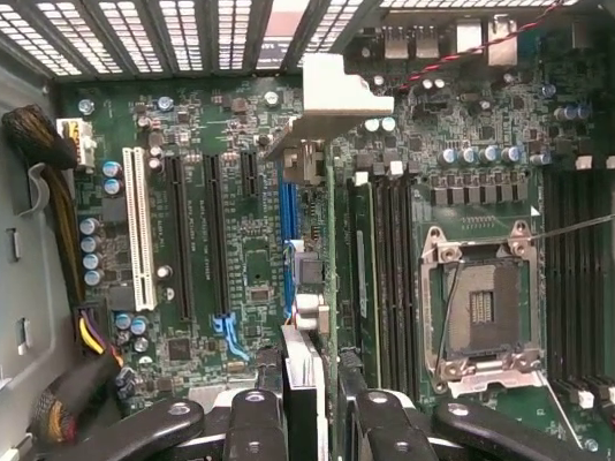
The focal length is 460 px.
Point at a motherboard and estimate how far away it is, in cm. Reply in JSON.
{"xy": [401, 255], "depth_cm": 26.5}
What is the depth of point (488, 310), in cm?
27.6
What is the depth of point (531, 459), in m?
0.084
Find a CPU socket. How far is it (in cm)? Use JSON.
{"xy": [493, 346], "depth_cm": 27.6}
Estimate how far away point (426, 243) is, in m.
0.269
